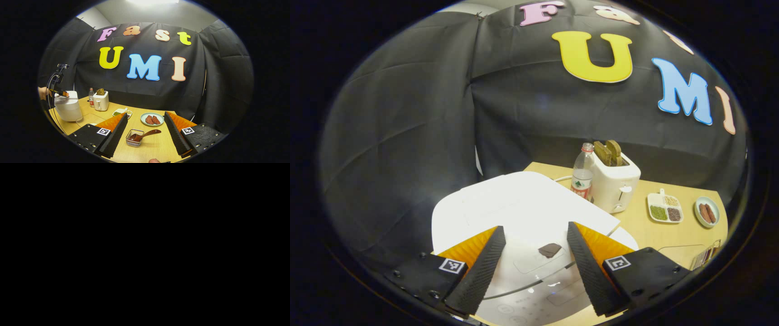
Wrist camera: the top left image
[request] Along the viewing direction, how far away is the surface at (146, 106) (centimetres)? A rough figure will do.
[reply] Approximately 74cm.
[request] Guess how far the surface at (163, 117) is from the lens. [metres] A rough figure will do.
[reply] Approximately 0.51m.
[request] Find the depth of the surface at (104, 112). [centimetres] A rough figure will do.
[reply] Approximately 53cm.
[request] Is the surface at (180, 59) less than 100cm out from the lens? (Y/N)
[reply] Y.
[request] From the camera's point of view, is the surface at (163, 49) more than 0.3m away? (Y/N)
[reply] Y.
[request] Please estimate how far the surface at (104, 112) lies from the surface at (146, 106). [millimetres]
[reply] Approximately 433mm.
